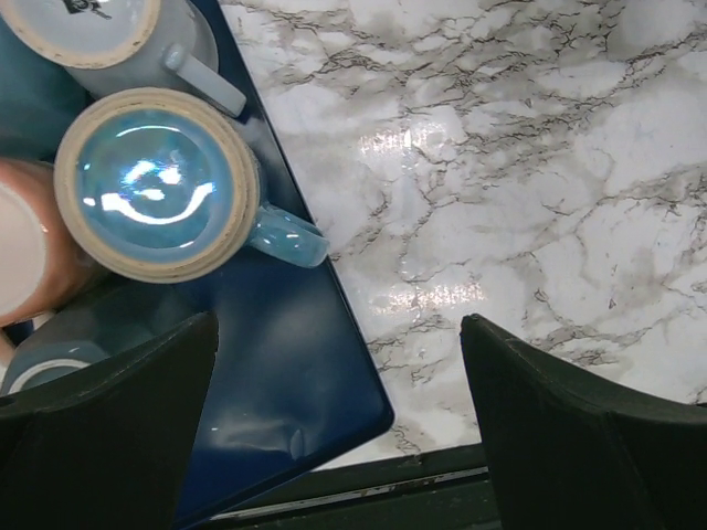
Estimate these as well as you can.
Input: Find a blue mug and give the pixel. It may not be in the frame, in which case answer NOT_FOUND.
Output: (156, 182)
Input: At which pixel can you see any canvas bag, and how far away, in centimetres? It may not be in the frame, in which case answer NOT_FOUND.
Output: NOT_FOUND
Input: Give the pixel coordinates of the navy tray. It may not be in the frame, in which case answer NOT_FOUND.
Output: (277, 387)
